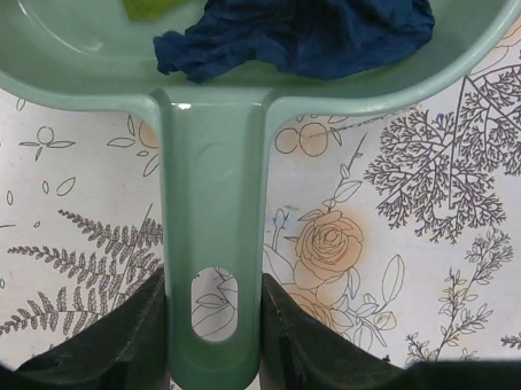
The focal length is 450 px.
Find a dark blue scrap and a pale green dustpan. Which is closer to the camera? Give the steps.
Dark blue scrap: pixel (326, 14), depth ≈ 10.6 cm
Pale green dustpan: pixel (56, 40), depth ≈ 12.6 cm
Depths: 10.6 < 12.6
Closer to the camera: dark blue scrap
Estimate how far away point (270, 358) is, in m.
0.08
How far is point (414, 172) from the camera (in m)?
0.17
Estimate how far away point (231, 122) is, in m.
0.11
